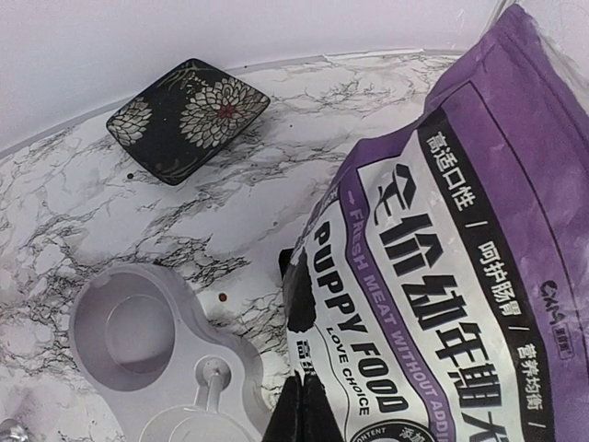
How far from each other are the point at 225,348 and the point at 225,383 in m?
0.034

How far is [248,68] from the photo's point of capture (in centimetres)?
48.9

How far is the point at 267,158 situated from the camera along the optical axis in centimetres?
40.5

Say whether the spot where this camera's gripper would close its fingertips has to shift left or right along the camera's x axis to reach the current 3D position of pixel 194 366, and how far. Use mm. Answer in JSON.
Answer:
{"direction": "left", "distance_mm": 97}

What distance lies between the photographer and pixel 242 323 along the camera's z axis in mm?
321

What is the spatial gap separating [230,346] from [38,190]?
0.405 metres

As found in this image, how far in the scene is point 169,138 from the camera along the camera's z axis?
404 mm

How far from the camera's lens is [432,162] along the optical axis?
0.374 feet

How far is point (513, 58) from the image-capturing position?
86mm

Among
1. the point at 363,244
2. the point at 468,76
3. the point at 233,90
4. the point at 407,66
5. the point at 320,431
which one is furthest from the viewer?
the point at 407,66

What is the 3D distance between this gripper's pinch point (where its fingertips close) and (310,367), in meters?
0.111

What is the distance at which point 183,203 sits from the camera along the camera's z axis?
0.375 m

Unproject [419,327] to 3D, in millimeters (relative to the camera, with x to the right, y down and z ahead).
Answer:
(53, 45, 128)

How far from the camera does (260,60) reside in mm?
499

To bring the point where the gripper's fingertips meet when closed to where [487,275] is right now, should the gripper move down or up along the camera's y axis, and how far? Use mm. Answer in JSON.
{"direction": "up", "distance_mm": 35}

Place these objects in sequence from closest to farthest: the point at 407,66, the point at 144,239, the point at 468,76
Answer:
the point at 468,76
the point at 144,239
the point at 407,66

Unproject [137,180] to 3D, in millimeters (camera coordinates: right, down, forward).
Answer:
(-224, -63, 385)

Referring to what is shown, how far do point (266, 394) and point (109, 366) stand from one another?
0.174 m

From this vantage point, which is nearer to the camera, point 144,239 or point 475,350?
point 475,350

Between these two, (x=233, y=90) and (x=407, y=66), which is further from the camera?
(x=407, y=66)

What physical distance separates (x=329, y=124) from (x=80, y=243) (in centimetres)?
38.8

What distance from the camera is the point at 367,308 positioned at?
5.83 inches

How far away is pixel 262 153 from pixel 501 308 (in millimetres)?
359

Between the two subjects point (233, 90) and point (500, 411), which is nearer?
point (500, 411)

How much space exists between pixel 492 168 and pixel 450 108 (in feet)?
0.101

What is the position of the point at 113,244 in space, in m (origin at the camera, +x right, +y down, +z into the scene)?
(-0.238, 0.022, 0.349)

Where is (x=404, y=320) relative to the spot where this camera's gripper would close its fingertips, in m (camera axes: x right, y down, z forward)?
(0.047, -0.010, 0.040)
